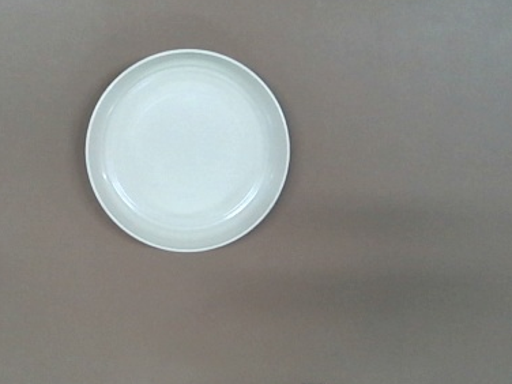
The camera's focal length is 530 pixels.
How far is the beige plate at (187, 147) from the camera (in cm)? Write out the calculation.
Physical size ~ 20.0 cm
Edges: (85, 151), (290, 151)
Size in pixels = 290 - 85 = 205 px
Depth = focal length * physical size / size in pixels = 530 * 20.0 / 205 = 51.7 cm
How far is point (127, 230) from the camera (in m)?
0.532
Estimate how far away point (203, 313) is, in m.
0.578
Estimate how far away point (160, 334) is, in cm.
58.3
